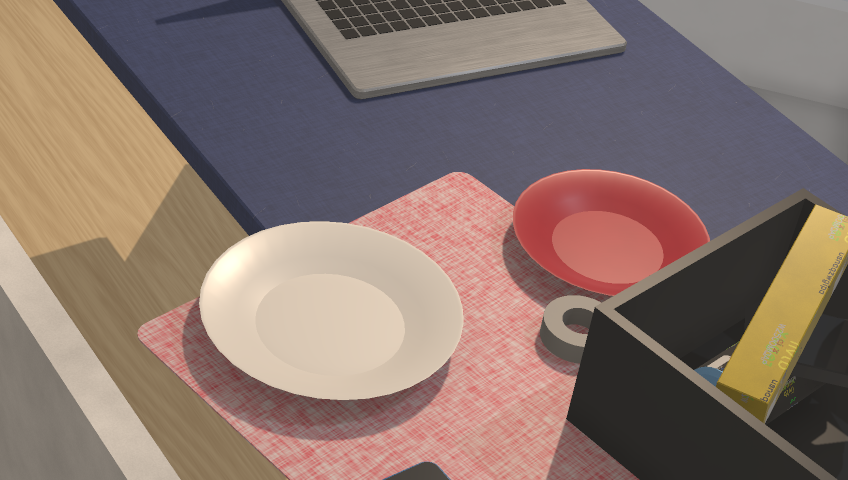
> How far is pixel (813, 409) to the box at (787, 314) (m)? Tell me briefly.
Roughly 0.15 meters in a straight line.
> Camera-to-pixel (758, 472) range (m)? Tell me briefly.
1.14 meters from the camera.
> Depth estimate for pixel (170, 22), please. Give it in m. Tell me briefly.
1.65 meters or so.
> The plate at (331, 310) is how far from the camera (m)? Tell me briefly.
Around 1.34 meters.
